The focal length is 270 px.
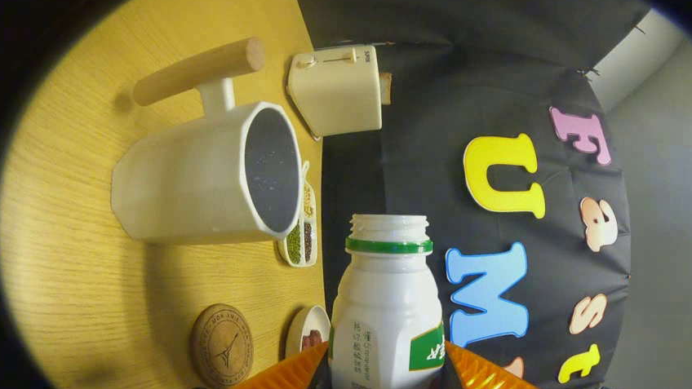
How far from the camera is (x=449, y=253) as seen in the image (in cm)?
72.5

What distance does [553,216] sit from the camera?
0.707 m

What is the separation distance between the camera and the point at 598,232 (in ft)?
2.166

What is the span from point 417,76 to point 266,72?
0.695 m

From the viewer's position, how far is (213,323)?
190 millimetres

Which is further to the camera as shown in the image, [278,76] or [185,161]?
[278,76]

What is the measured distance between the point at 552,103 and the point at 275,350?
1288 millimetres

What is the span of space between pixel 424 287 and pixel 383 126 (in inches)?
32.68

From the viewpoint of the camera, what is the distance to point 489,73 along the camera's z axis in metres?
0.886

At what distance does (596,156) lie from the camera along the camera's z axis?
0.737m

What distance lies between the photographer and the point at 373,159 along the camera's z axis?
2.749 ft

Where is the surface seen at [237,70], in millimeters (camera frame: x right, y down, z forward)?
(-48, -63, 97)

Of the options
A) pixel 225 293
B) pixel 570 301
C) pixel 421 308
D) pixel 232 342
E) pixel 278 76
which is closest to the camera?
pixel 421 308

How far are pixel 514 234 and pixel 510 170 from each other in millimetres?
247

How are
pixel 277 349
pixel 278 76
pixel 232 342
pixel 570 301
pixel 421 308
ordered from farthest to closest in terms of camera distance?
pixel 570 301 > pixel 278 76 > pixel 277 349 > pixel 232 342 > pixel 421 308

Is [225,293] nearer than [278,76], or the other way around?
[225,293]

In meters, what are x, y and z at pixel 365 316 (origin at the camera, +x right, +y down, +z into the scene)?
(0.006, 0.054, 0.094)

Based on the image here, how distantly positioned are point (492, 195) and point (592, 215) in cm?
45.7

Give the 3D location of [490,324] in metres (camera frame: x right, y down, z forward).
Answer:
(0.442, 0.449, 0.642)

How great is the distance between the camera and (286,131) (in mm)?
152

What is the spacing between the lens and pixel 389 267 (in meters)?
0.101

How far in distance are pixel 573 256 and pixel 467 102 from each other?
0.745m

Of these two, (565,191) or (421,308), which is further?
(565,191)
